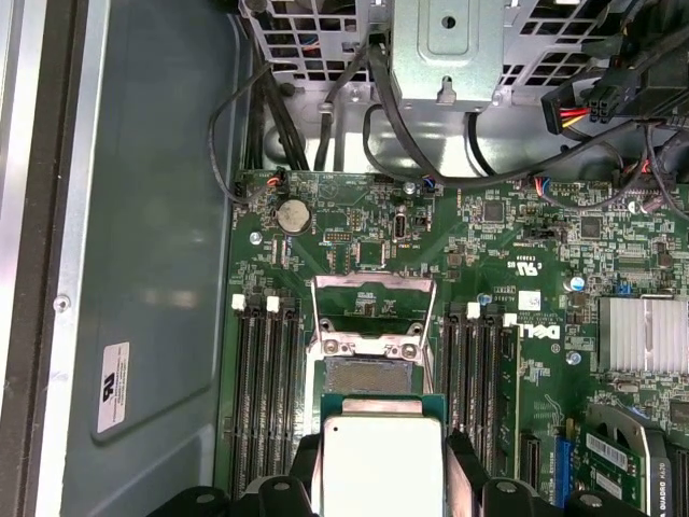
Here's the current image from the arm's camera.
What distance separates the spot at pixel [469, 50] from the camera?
0.186 meters.
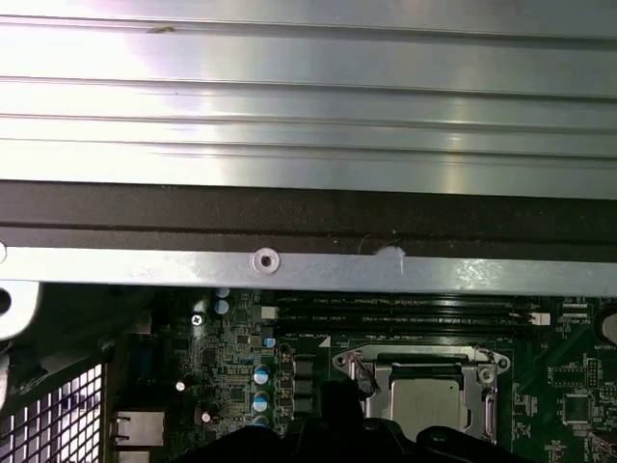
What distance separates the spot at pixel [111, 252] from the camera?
0.069 meters.
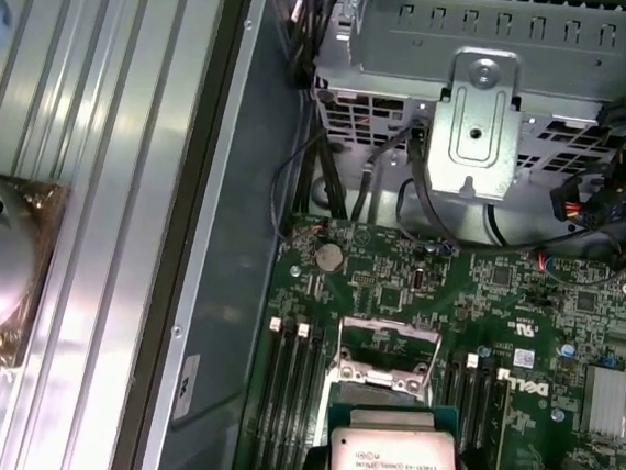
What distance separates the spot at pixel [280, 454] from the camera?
0.299 meters.
